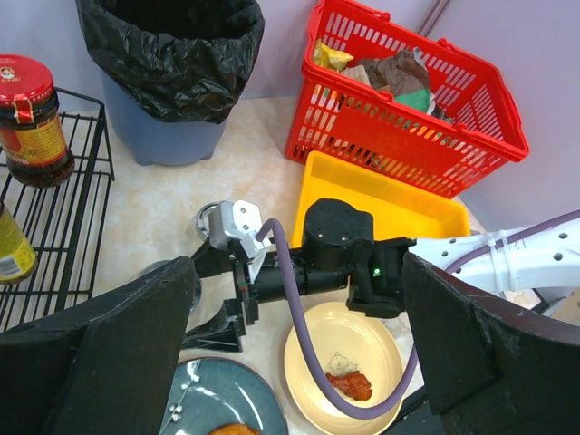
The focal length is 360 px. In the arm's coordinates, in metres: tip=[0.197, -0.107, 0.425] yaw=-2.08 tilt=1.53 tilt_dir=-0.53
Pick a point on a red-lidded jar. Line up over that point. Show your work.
Red-lidded jar: at (39, 156)
Going straight down, the gripper lands at: (202, 412)
Gap right in the image ≈ -0.224 m
Gap up in the image ≈ 0.202 m
Image right, in the arm's axes = (cos(yaw), sin(yaw)) = (cos(-2.08), sin(-2.08)) = (-0.487, -0.873)
Image up, in the arm's axes = (-sin(yaw), cos(yaw)) = (0.873, -0.487)
Move = gap right × image right + gap up × image up = -0.224 × (-0.487, -0.873) + 0.202 × (0.873, -0.487) = (0.285, 0.097) m
Target = tip + move = (0.197, -0.107) + (0.285, 0.097) = (0.482, -0.010) m
Length of the move = √(0.285² + 0.097²) = 0.301 m
Lined up to begin with (within 0.02 m)? 0.301 ≥ 0.02, so no
